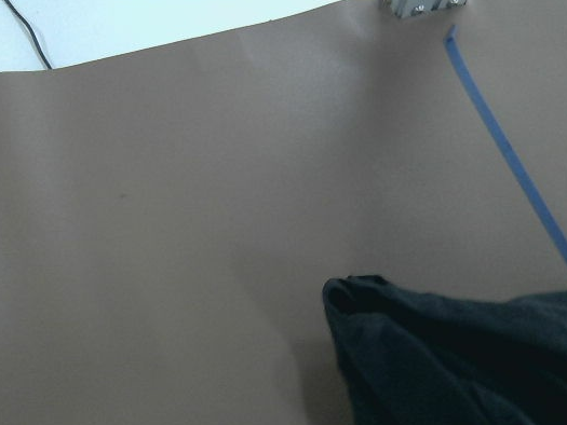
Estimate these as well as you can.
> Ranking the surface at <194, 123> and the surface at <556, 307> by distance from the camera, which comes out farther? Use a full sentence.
When the surface at <194, 123> and the surface at <556, 307> are compared by camera distance, the farther is the surface at <194, 123>.
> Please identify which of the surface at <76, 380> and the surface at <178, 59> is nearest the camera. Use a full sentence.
Between the surface at <76, 380> and the surface at <178, 59>, the one more in the foreground is the surface at <76, 380>.
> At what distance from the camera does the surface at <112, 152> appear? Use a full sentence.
Along the camera's viewing axis, the surface at <112, 152> is 0.353 meters out.
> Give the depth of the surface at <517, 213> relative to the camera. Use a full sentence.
In camera coordinates, the surface at <517, 213> has a depth of 0.362 meters.
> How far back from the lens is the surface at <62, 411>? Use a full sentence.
In camera coordinates, the surface at <62, 411> has a depth of 0.288 meters.
